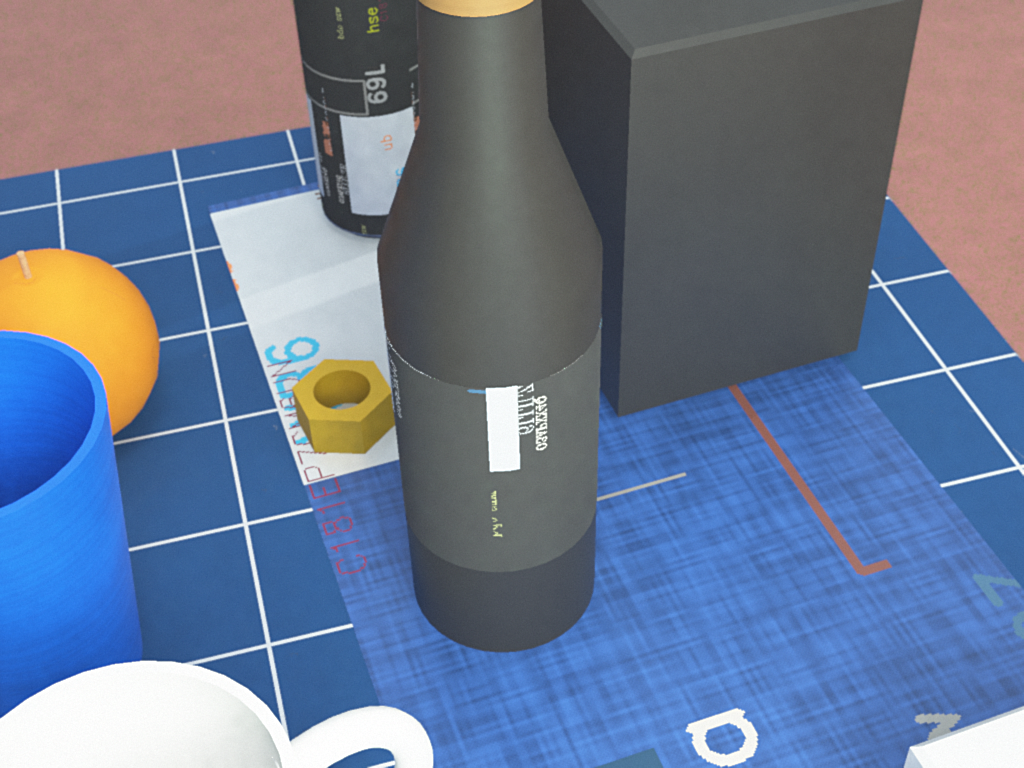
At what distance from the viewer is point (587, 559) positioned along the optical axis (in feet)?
1.464

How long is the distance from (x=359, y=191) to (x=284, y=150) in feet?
0.291

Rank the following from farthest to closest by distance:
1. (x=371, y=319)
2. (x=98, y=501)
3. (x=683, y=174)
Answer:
(x=371, y=319) > (x=683, y=174) > (x=98, y=501)

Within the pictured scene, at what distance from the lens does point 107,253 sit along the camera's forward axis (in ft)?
1.995

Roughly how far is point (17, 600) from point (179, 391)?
17.2 centimetres

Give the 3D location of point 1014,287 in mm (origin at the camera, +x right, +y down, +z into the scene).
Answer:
(635, -122, 1802)

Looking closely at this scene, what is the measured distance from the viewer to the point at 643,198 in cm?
46.0

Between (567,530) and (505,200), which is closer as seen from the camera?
(505,200)

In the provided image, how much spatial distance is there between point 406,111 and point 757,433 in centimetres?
18.9

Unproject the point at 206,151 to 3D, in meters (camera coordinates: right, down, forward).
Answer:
(-0.142, -0.108, 0.663)

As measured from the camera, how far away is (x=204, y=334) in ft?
1.863

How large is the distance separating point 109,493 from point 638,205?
0.188 meters

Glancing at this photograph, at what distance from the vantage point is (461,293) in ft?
1.164

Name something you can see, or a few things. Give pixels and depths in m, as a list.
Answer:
- nut (348,422): 0.506 m

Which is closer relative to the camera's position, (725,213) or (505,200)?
(505,200)

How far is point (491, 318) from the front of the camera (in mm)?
357

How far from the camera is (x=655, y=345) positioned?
507 millimetres

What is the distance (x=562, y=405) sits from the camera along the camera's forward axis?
0.386 m
